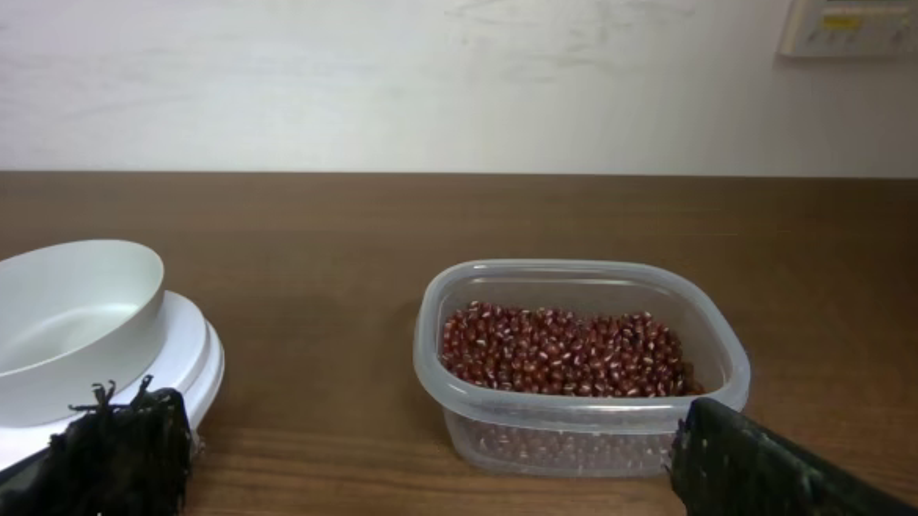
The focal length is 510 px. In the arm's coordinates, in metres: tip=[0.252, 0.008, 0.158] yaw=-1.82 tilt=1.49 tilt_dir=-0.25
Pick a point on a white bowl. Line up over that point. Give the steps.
White bowl: pixel (52, 322)
Going straight down, the gripper lands: below the image
Offset right in the image ~ -0.245 m
Offset up in the image ~ 0.180 m
Image right, in the arm's axes = (cos(yaw), sin(yaw)) = (cos(-1.82), sin(-1.82)) = (-0.247, -0.969)
Image up, in the arm's axes = (-sin(yaw), cos(yaw)) = (0.969, -0.247)
Move = offset right * image right + offset up * image up = -0.245 * (-0.247, -0.969) + 0.180 * (0.969, -0.247) = (0.235, 0.193) m
New position = tip + move = (0.252, 0.008) + (0.235, 0.193) = (0.487, 0.201) m
Length of the move = sqrt(0.235**2 + 0.193**2) = 0.304 m
Lined up before moving (within 0.02 m)? 0.304 >= 0.02, so no
